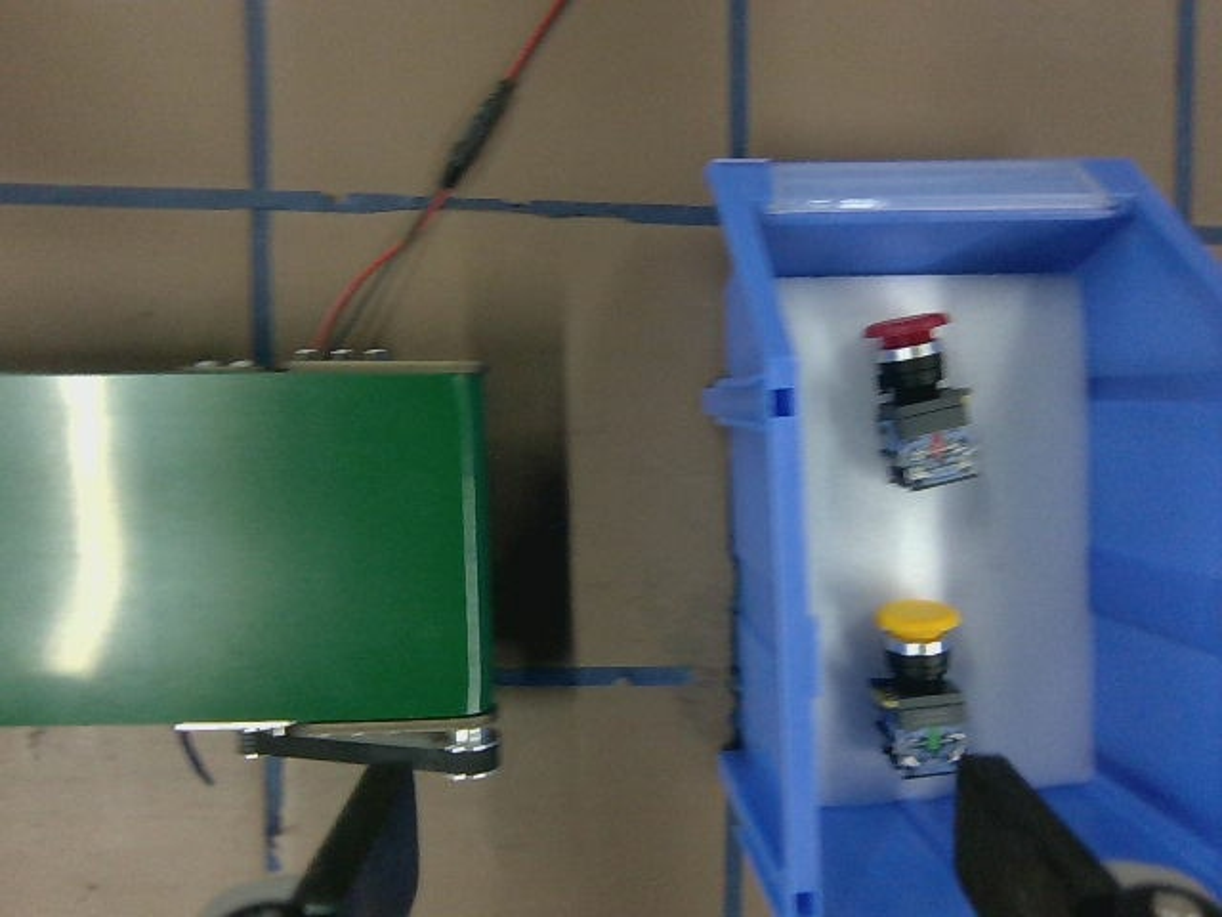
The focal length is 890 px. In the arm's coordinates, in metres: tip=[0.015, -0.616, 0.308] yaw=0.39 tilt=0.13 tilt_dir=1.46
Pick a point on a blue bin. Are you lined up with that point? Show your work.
Blue bin: at (1089, 220)
Spot straight below the gripper: (605, 575)
Offset right in the picture ≈ 0.222 m
Offset up in the picture ≈ 0.162 m
Picture right, in the arm's axes = (cos(yaw), sin(yaw)) = (cos(0.39), sin(0.39)) = (0.925, 0.380)
Picture up, in the arm's axes = (-sin(yaw), cos(yaw)) = (-0.380, 0.925)
Move = offset right × picture right + offset up × picture up = 0.222 × (0.925, 0.380) + 0.162 × (-0.380, 0.925) = (0.144, 0.234) m
Target = tip + move = (0.015, -0.616) + (0.144, 0.234) = (0.159, -0.382) m
Length of the move = √(0.144² + 0.234²) = 0.275 m
Lined up (within 0.02 m)? 0.275 ≥ 0.02, so no
